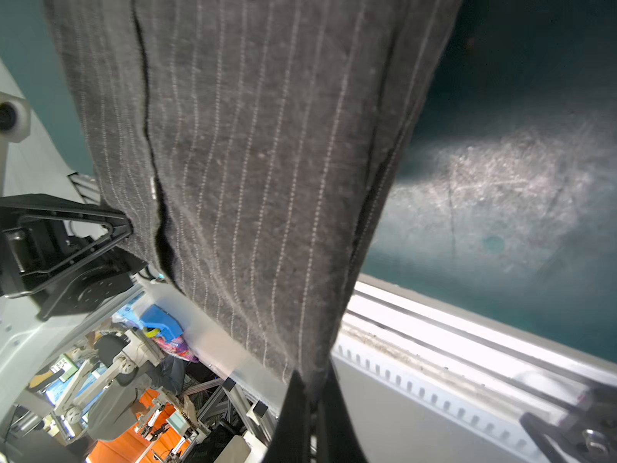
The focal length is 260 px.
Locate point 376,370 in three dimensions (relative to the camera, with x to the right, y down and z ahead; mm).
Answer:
(70, 134, 273)

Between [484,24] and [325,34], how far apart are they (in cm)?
8.4

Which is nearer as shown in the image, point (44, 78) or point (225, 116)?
point (225, 116)

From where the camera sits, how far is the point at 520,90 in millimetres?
106

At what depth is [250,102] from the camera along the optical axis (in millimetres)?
82

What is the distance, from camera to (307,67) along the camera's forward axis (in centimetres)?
6.6

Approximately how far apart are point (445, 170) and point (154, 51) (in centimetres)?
14.4

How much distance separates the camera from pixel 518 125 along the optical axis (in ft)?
0.370

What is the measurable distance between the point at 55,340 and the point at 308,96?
1.459 ft

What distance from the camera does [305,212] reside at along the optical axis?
0.076 metres

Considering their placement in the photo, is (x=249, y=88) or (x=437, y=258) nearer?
(x=249, y=88)

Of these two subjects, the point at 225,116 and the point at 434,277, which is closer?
the point at 225,116

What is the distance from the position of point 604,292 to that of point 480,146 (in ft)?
0.296

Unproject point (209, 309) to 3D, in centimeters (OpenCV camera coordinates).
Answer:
(-6.2, 4.5, 16.2)

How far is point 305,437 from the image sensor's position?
62 millimetres

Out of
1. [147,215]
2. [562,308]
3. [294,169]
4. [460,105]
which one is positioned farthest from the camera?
[147,215]

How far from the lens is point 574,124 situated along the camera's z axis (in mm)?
103

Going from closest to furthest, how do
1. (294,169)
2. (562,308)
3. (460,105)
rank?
(294,169) < (460,105) < (562,308)

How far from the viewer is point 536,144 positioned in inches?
4.43

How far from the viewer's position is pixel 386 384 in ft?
0.911

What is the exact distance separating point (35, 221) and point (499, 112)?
29.7 cm

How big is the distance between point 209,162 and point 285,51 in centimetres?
4.7

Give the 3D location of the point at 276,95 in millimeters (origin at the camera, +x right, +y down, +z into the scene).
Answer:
(-9, -37, 74)
